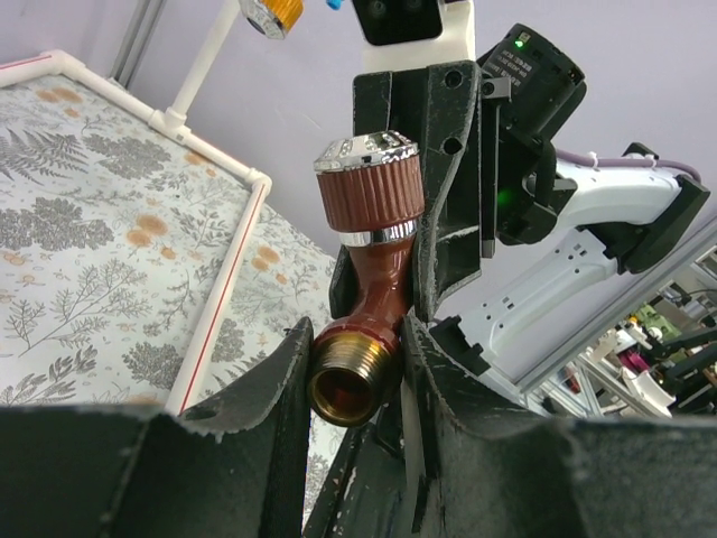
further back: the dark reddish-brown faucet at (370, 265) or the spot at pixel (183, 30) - the spot at pixel (183, 30)
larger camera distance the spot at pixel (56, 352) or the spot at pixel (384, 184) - the spot at pixel (56, 352)
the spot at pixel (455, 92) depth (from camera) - 8 in
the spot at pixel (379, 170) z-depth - 5 in
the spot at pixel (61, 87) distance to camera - 27 in
